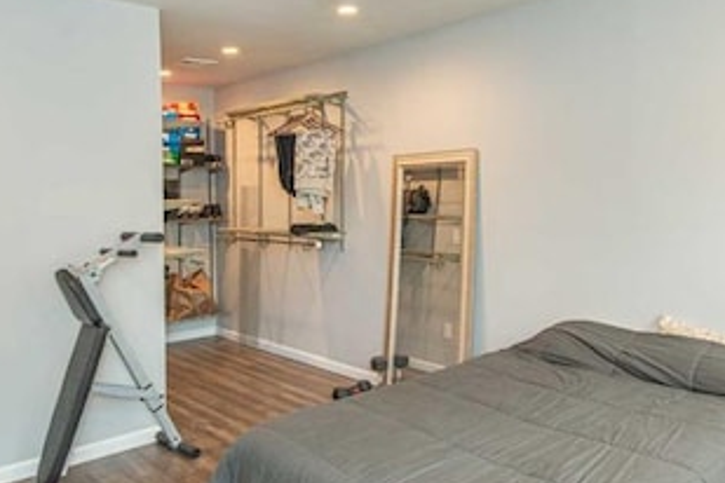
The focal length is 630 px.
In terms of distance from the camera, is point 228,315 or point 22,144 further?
point 228,315

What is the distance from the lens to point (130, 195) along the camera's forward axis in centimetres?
413

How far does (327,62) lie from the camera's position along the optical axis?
5527mm

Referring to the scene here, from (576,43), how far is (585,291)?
4.92 ft

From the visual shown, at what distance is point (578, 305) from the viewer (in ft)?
12.2

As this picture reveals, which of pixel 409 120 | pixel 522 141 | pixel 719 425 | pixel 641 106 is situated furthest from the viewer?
pixel 409 120

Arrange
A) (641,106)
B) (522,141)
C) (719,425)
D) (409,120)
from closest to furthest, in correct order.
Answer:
1. (719,425)
2. (641,106)
3. (522,141)
4. (409,120)

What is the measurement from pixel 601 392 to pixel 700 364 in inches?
18.6

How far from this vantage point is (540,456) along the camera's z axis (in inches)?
87.5

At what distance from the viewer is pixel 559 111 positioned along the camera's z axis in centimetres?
375

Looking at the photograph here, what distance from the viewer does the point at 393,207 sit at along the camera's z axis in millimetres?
4977

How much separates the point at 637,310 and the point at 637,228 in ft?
1.51

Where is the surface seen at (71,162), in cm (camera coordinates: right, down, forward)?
(-165, -47, 390)

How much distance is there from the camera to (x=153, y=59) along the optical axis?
4152 millimetres

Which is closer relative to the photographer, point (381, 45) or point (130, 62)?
point (130, 62)

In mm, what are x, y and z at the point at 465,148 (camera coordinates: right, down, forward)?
(753, -665, 4387)

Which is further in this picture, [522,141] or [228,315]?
[228,315]

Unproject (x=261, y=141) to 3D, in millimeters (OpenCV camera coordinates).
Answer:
(-944, -998, 6351)

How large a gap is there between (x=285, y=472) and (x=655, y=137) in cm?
251

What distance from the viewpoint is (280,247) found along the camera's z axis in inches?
243

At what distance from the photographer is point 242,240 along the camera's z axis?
666cm

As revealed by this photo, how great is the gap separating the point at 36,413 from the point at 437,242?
2.66 metres

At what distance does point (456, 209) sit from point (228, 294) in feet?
11.1
